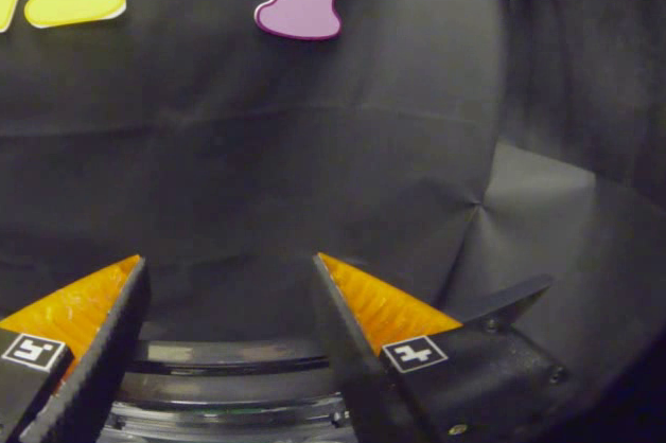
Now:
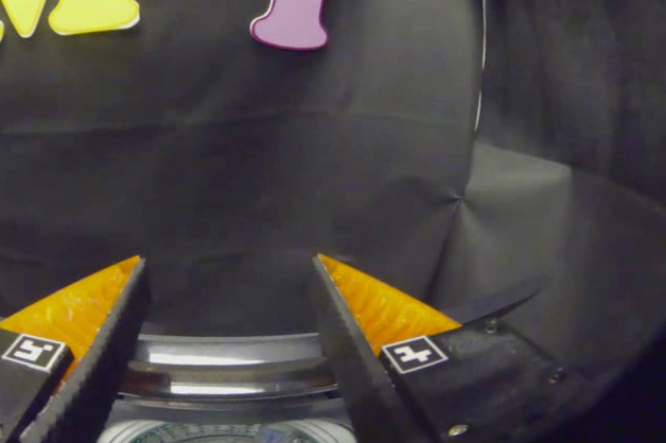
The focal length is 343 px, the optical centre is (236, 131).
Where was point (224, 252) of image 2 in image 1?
[225, 258]
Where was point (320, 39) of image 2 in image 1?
[333, 28]
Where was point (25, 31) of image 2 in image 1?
[0, 24]
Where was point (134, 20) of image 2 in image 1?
[120, 8]
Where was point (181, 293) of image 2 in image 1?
[181, 296]
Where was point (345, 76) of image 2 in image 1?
[358, 70]
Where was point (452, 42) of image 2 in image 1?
[474, 35]
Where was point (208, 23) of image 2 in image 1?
[206, 10]
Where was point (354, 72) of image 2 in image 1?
[368, 65]
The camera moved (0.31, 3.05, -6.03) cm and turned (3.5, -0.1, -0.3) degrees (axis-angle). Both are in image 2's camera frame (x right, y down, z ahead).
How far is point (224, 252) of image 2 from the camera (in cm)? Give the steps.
In image 1: (225, 258)
Lens distortion: too large to triangulate
Depth ≈ 62.8 cm
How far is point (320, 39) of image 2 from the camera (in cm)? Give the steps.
In image 1: (333, 28)
Lens distortion: too large to triangulate
Depth ≈ 54.8 cm
